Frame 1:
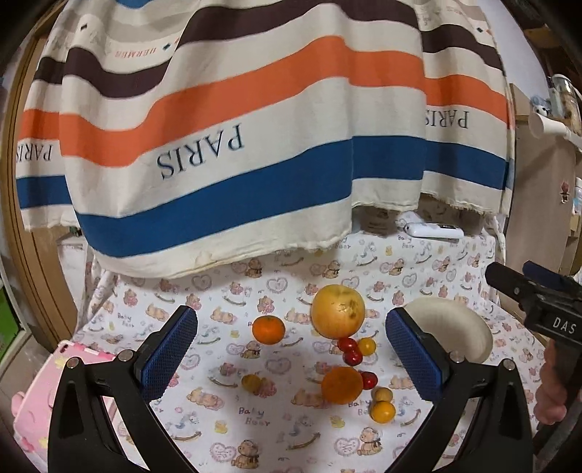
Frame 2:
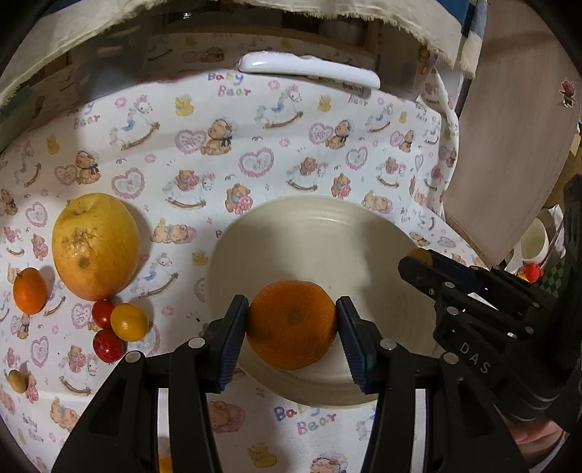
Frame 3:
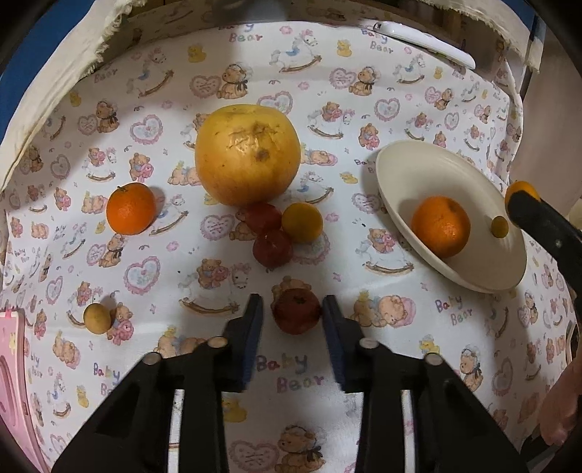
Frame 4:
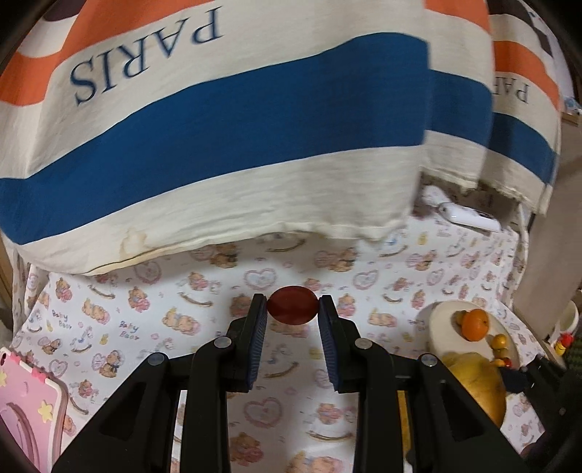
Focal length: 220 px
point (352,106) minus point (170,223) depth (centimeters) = -4.3
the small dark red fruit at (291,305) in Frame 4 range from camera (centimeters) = 11.8
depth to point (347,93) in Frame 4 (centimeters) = 9.3
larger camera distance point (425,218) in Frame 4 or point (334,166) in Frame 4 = point (425,218) in Frame 4
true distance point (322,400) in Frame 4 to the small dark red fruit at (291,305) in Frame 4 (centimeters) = 13.9
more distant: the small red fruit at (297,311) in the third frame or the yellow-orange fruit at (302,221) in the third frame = yellow-orange fruit
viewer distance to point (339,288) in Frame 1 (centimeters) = 34.4
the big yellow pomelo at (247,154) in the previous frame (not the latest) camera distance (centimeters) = 13.6
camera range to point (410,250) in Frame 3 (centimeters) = 16.6
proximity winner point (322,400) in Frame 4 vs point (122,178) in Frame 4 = point (122,178) in Frame 4
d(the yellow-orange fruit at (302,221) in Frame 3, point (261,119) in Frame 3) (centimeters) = 7.7
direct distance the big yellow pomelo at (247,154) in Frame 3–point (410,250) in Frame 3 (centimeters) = 14.6
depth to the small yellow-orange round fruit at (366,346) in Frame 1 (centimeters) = 28.8
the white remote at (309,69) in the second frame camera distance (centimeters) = 15.4
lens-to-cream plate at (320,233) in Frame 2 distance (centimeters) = 21.8
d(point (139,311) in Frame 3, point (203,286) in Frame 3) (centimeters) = 5.6
